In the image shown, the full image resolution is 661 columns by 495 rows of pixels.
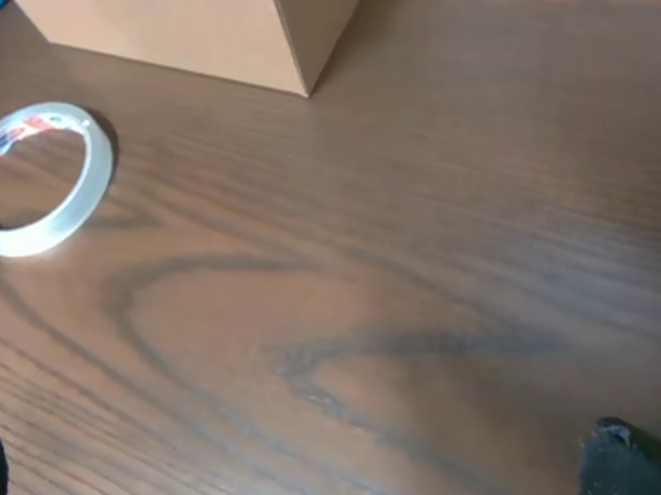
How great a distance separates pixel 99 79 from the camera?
35.3cm

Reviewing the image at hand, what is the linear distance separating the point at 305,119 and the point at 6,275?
0.590 feet

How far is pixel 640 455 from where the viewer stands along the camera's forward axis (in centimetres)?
8.3

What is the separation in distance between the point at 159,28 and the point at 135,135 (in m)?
0.060

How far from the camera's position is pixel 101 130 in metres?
0.326

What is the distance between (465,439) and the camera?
23.2 centimetres

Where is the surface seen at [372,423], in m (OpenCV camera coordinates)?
(0.016, 0.071, 0.241)

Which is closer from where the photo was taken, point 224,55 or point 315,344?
point 315,344

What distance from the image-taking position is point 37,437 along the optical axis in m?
0.262

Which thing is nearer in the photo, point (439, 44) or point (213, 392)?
point (213, 392)

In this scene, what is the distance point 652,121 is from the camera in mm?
277

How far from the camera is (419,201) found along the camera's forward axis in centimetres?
28.0

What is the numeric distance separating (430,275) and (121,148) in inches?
7.36

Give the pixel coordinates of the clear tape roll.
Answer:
[33, 177]

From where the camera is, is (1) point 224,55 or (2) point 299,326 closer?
(2) point 299,326

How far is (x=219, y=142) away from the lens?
1.035 feet

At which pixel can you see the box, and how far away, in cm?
[203,0], 27.8 cm

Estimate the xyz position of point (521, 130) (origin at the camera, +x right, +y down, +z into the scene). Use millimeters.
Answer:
(90, -56, 287)

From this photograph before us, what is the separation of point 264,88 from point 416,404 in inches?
7.40
